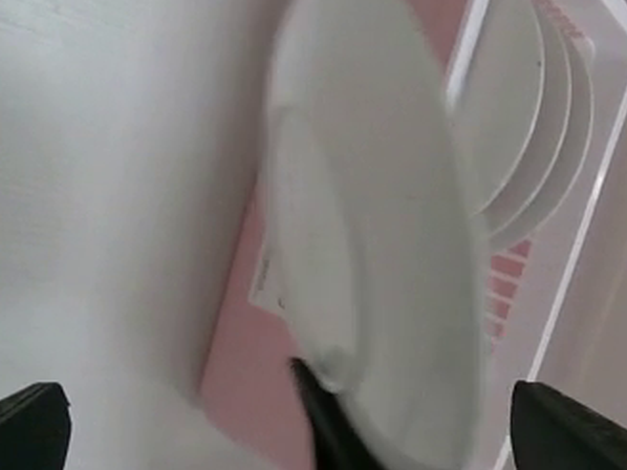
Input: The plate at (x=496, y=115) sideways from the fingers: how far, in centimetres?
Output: right by 10.8 cm
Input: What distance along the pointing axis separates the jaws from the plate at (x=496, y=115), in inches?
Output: around 10.5 in
